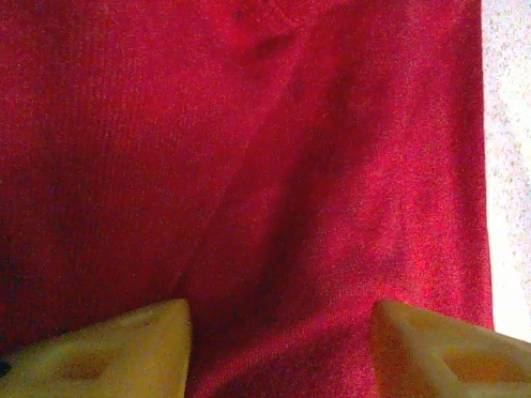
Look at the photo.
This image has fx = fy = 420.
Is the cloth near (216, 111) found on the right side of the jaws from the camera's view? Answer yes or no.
no

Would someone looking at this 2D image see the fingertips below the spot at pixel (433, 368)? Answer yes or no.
no

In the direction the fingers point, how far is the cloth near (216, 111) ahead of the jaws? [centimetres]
3.6 centimetres

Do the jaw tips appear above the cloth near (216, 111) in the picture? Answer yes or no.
no

